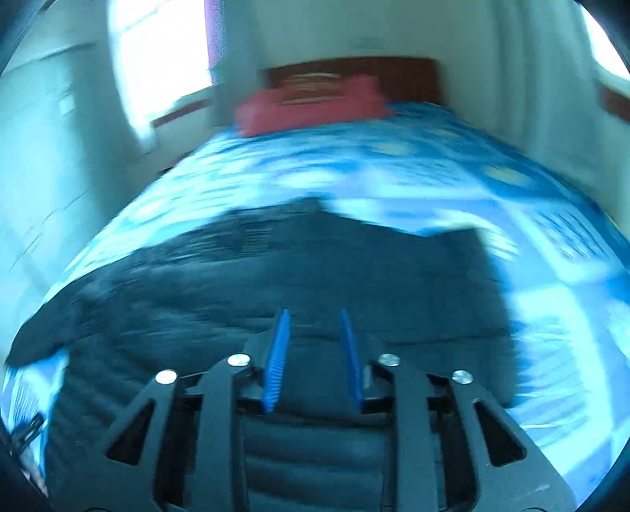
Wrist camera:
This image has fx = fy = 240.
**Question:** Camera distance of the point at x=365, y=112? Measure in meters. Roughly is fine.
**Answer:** Around 1.06 m

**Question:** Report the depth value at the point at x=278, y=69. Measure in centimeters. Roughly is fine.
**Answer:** Around 128 cm

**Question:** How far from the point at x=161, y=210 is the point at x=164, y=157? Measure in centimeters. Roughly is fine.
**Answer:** Around 168 cm

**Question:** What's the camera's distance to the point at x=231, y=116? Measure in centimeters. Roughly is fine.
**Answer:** Around 144 cm

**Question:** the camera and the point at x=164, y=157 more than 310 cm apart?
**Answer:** No

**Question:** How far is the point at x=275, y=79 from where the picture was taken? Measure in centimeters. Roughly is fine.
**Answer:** Around 131 cm

